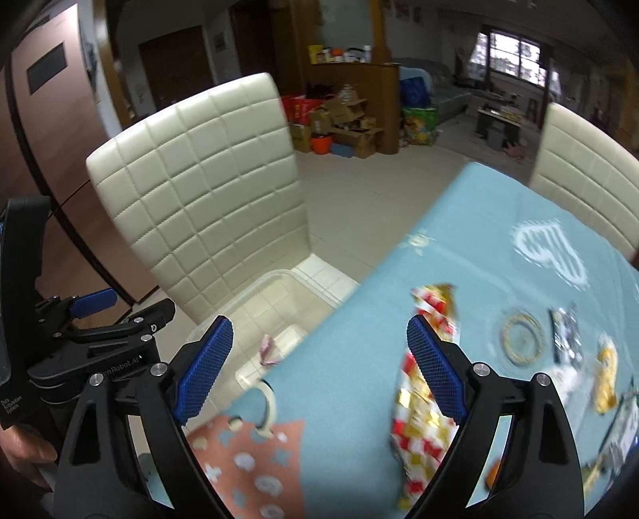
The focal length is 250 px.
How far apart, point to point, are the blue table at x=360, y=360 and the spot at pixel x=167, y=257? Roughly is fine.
I'd say 0.40 metres.
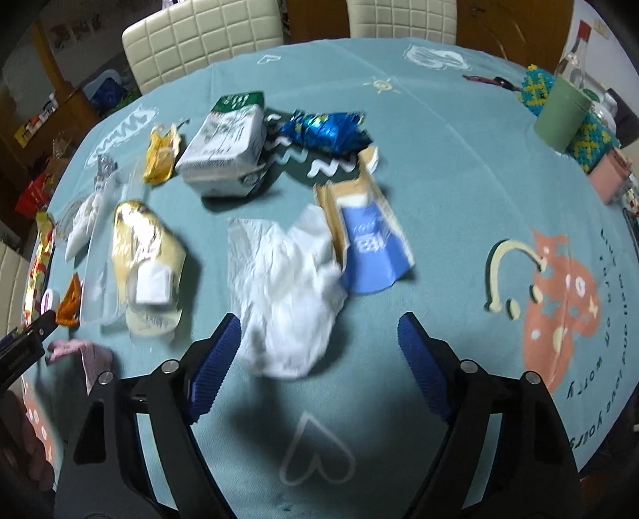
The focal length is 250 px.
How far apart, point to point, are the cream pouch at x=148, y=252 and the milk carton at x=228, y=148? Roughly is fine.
I'd say 0.09 metres.
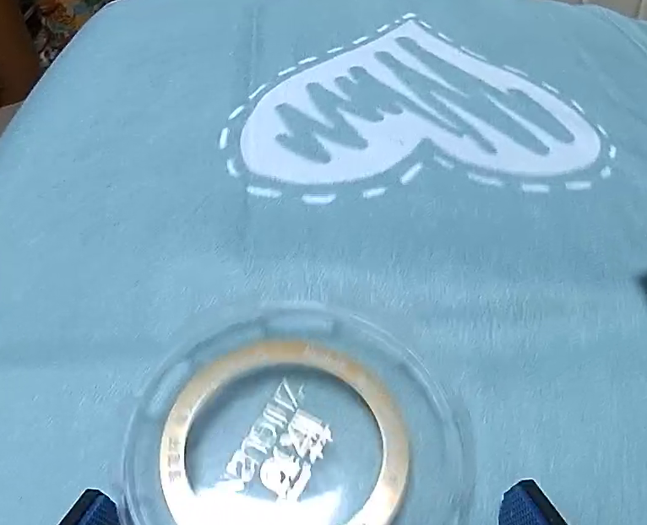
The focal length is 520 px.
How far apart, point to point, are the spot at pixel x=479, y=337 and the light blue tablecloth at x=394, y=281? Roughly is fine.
I'd say 0.03 metres.
